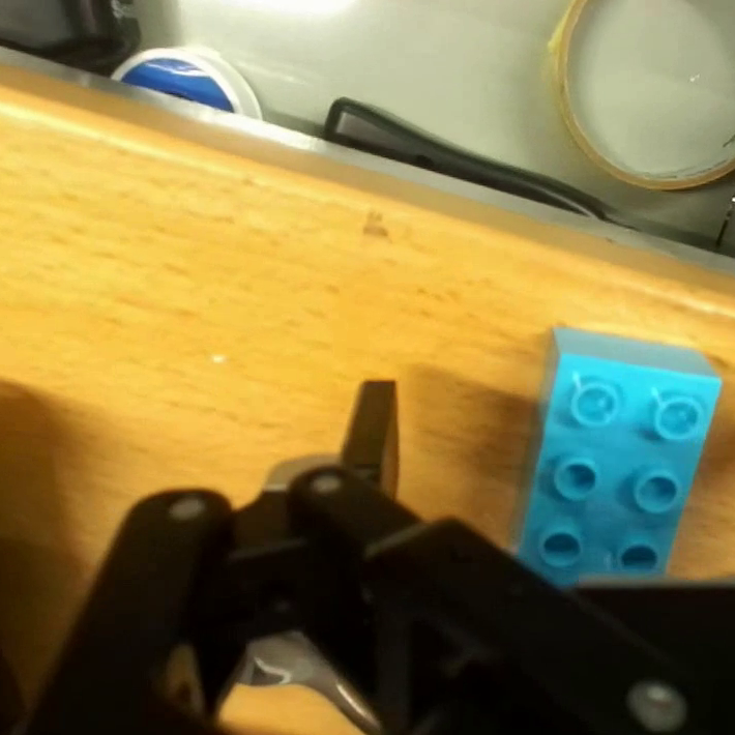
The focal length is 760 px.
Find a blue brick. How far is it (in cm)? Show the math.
Position in the image: (619, 467)
Edges: (532, 449), (693, 479)
Span in the image = √((693 − 532)² + (479 − 449)²) = 164 px
Physical span ≈ 3.6 cm
Depth = focal length × physical span / span in the image = 760 × 3.6 / 164 = 16.7 cm
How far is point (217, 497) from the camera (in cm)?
10.9
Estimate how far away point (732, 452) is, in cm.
18.7
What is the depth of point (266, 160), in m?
0.170
